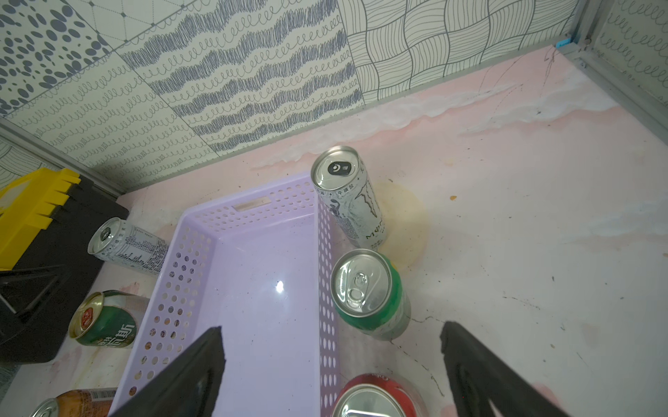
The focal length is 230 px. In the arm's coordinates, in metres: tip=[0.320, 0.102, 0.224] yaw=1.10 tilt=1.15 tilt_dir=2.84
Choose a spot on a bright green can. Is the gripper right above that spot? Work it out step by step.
Bright green can: pixel (369, 292)
Going straight down, the gripper lands at: (399, 374)
Offset right in the picture ≈ -0.003 m
Offset up in the picture ≈ 0.047 m
Picture right, in the arm's axes = (cos(yaw), sin(yaw)) = (cos(1.10), sin(1.10)) = (0.454, 0.891)
Picture up, in the arm's axes = (-sin(yaw), cos(yaw)) = (-0.891, 0.454)
Move = offset right × picture right + offset up × picture up = -0.003 × (0.454, 0.891) + 0.047 × (-0.891, 0.454) = (-0.043, 0.019) m
Goal = tip + move = (0.320, 0.102) + (-0.043, 0.019) = (0.277, 0.121) m
Length of the move = √((-0.043)² + 0.019²) = 0.047 m
Lined up (within 0.02 m)? 0.047 ≥ 0.02, so no
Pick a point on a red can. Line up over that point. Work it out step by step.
Red can: pixel (376, 397)
Going straight down, the gripper lands at: (399, 374)
Offset right in the picture ≈ -0.004 m
Offset up in the picture ≈ -0.018 m
Picture right, in the arm's axes = (cos(yaw), sin(yaw)) = (cos(1.10), sin(1.10)) = (0.454, 0.891)
Picture up, in the arm's axes = (-sin(yaw), cos(yaw)) = (-0.891, 0.454)
Move = offset right × picture right + offset up × picture up = -0.004 × (0.454, 0.891) + (-0.018) × (-0.891, 0.454) = (0.014, -0.012) m
Goal = tip + move = (0.320, 0.102) + (0.014, -0.012) = (0.334, 0.090) m
Length of the move = √(0.014² + (-0.012)²) = 0.018 m
Lined up before moving (within 0.02 m)? 0.018 < 0.02, so yes
